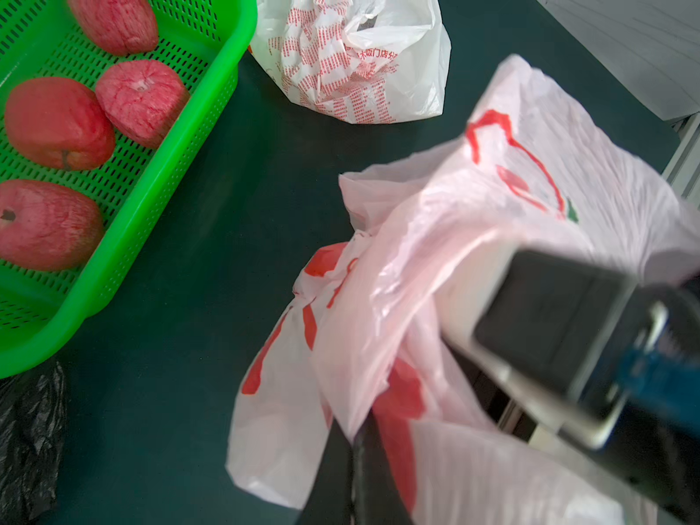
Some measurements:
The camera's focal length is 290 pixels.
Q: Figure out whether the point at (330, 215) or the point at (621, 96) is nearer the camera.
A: Should be the point at (330, 215).
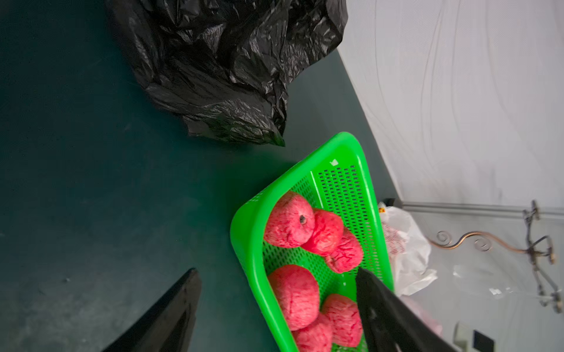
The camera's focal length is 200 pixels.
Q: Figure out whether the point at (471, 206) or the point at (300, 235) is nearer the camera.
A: Should be the point at (300, 235).
